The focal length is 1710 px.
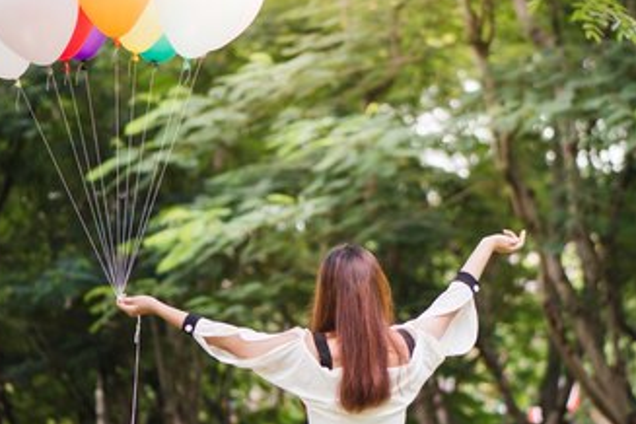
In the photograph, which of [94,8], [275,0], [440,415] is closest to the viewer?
[94,8]

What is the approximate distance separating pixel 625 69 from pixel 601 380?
3.41 m

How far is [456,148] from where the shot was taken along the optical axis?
14713 mm

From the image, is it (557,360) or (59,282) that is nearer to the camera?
(59,282)

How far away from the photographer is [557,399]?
2311cm

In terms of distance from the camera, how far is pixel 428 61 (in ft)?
53.8

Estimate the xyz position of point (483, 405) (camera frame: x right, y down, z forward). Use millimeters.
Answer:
(2364, 2771, 24466)

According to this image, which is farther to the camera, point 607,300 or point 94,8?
point 607,300

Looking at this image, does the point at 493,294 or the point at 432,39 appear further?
the point at 493,294

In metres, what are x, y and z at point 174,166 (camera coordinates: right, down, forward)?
(-1.46, -0.46, 17.50)

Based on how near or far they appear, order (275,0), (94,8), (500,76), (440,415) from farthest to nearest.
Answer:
1. (440,415)
2. (275,0)
3. (500,76)
4. (94,8)

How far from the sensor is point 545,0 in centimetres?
1599

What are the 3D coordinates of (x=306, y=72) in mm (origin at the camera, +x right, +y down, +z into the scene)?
(-106, -1262, 15557)

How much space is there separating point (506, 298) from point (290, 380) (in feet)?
51.3

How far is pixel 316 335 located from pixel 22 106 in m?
12.3

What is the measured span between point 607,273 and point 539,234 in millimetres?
2402

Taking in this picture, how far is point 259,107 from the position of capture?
52.4ft

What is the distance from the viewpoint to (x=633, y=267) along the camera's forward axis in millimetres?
19234

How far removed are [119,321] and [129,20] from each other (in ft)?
37.7

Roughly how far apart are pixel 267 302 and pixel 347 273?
1153cm

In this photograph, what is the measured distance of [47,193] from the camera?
19.7 m

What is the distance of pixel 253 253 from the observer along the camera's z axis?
15.7 meters

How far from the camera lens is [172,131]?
1521cm
